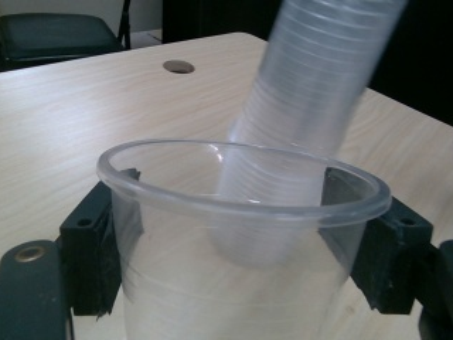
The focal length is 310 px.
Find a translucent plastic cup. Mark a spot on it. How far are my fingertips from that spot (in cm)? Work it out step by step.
Where the fingertips would meet: pixel (227, 190), depth ≈ 11.4 cm
Translucent plastic cup: pixel (200, 230), depth ≈ 5.9 cm
Ahead = object depth - fingertip depth = 5.9 - 11.4 = -5.5 cm
Right of the fingertips ≈ -1.0 cm
Down from the fingertips ≈ 0.4 cm
Distance = √(ahead² + right² + down²) = √((-5.5)² + (-1.0)² + 0.4²) = 5.6 cm
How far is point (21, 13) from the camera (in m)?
1.161
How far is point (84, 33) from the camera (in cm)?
110.7
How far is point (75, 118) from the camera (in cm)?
33.4
